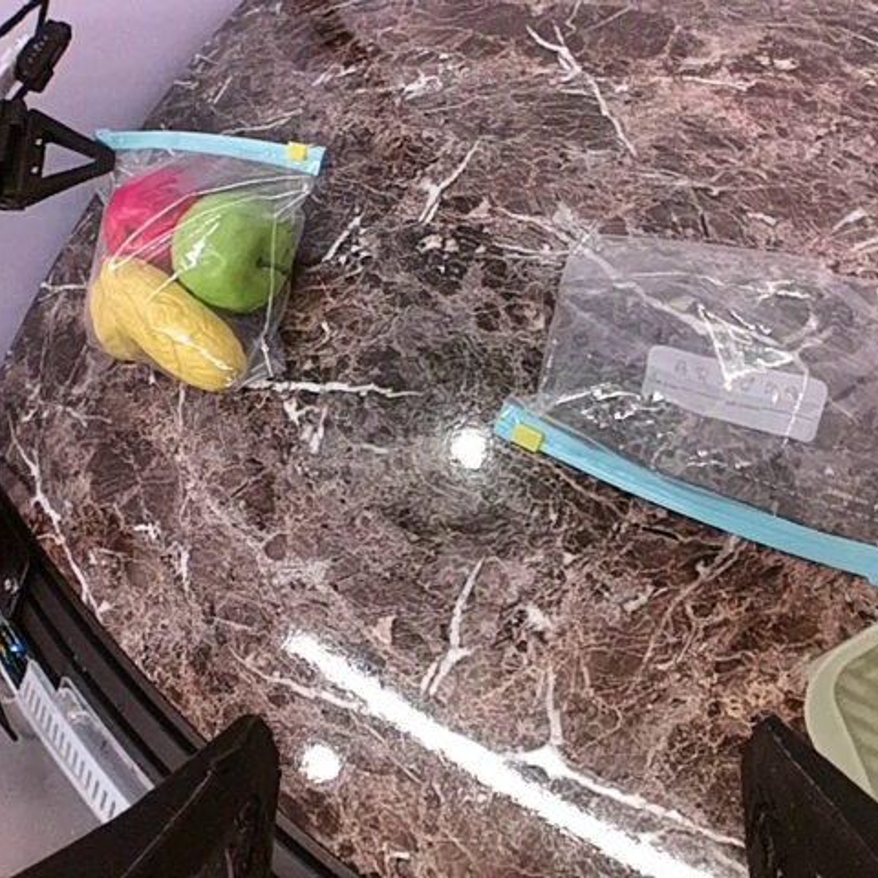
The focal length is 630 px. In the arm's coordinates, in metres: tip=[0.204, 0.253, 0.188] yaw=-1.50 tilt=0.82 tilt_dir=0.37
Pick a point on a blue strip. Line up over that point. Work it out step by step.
Blue strip: pixel (873, 562)
Going straight down, the gripper lands at: (636, 686)
Offset right in the picture ≈ 0.106 m
Offset up in the picture ≈ 0.045 m
Picture right, in the arm's axes = (cos(yaw), sin(yaw)) = (cos(-1.50), sin(-1.50)) = (0.071, -0.997)
Picture up, in the arm's axes = (-sin(yaw), cos(yaw)) = (0.997, 0.071)
Move = offset right · picture right + offset up · picture up = 0.106 · (0.071, -0.997) + 0.045 · (0.997, 0.071) = (0.052, -0.102) m
Goal = tip + move = (0.204, 0.253) + (0.052, -0.102) = (0.256, 0.151) m
Length of the move = √(0.052² + (-0.102)²) = 0.114 m
Lined up before moving (within 0.02 m)? 0.114 ≥ 0.02, so no
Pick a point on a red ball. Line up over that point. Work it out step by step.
Red ball: pixel (149, 205)
Going straight down, the gripper lands at: (636, 686)
Offset right in the picture ≈ -0.276 m
Offset up in the picture ≈ 0.277 m
Picture right, in the arm's axes = (cos(yaw), sin(yaw)) = (cos(-1.50), sin(-1.50)) = (0.071, -0.997)
Picture up, in the arm's axes = (-sin(yaw), cos(yaw)) = (0.997, 0.071)
Move = offset right · picture right + offset up · picture up = -0.276 · (0.071, -0.997) + 0.277 · (0.997, 0.071) = (0.257, 0.295) m
Goal = tip + move = (0.204, 0.253) + (0.257, 0.295) = (0.461, 0.548) m
Length of the move = √(0.257² + 0.295²) = 0.391 m
Lined up before moving (within 0.02 m)? 0.391 ≥ 0.02, so no
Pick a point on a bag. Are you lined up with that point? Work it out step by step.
Bag: pixel (202, 214)
Going straight down, the gripper lands at: (636, 686)
Offset right in the picture ≈ -0.231 m
Offset up in the picture ≈ 0.261 m
Picture right, in the arm's axes = (cos(yaw), sin(yaw)) = (cos(-1.50), sin(-1.50)) = (0.071, -0.997)
Picture up, in the arm's axes = (-sin(yaw), cos(yaw)) = (0.997, 0.071)
Move = offset right · picture right + offset up · picture up = -0.231 · (0.071, -0.997) + 0.261 · (0.997, 0.071) = (0.244, 0.249) m
Goal = tip + move = (0.204, 0.253) + (0.244, 0.249) = (0.448, 0.502) m
Length of the move = √(0.244² + 0.249²) = 0.349 m
Lined up (within 0.02 m)? 0.349 ≥ 0.02, so no
